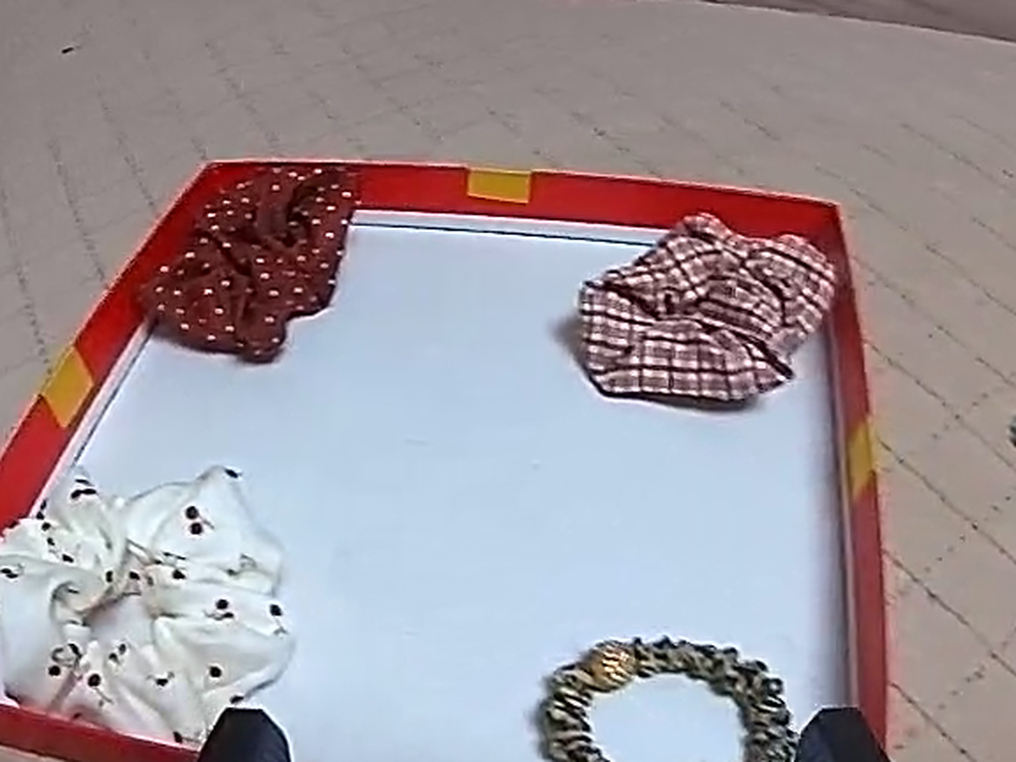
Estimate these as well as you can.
Suppose this photo were printed on window glass so it reads correctly from indoors. Seen from indoors, is the white scrunchie at (136, 605) to the right or left of the plaid scrunchie at (701, 323)? left
Does the left half of the photo contain more or less of the plaid scrunchie at (701, 323) than the right half? less
